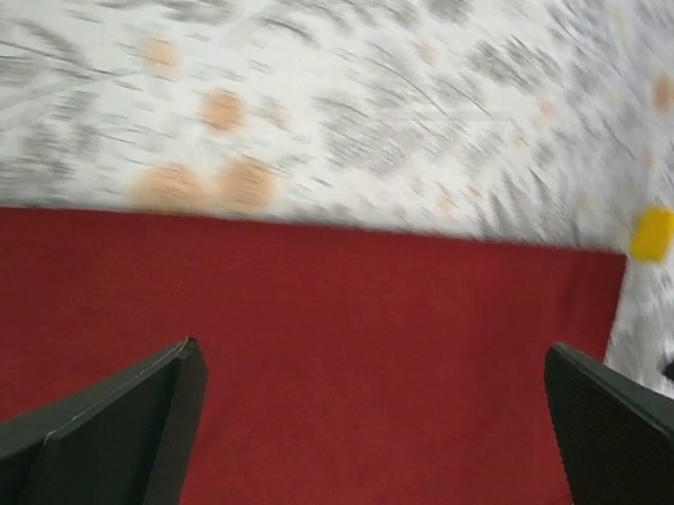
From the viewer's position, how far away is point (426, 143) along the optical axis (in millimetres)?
377

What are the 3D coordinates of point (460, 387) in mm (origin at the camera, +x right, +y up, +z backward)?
(90, -99, -421)

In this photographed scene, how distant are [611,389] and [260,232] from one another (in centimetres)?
23.1

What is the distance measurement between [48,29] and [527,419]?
424 millimetres

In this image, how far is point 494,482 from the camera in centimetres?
46.1

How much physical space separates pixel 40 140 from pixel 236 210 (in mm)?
92

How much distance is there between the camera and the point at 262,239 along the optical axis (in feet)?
1.029

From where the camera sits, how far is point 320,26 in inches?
12.72

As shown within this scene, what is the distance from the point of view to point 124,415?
4.15 inches

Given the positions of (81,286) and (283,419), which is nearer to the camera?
(81,286)

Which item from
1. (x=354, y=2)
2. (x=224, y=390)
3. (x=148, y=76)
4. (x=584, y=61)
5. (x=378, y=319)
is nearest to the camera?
(x=148, y=76)

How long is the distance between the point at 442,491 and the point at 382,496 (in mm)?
61

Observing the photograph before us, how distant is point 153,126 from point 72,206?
0.166 feet

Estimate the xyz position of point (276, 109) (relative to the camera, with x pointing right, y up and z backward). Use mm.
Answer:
(-31, 74, -313)

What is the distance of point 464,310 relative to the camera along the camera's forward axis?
41.4cm

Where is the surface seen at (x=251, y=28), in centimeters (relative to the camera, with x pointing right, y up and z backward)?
(-4.1, 11.1, -30.0)

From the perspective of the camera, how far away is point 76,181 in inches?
10.25

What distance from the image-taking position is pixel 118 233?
0.272 meters

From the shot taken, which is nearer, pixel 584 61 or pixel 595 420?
pixel 595 420

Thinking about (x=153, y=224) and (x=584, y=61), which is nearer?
(x=153, y=224)

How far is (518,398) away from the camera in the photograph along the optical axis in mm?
464

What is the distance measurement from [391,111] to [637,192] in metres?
0.318

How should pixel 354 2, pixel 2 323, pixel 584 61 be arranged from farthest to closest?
pixel 584 61 → pixel 354 2 → pixel 2 323
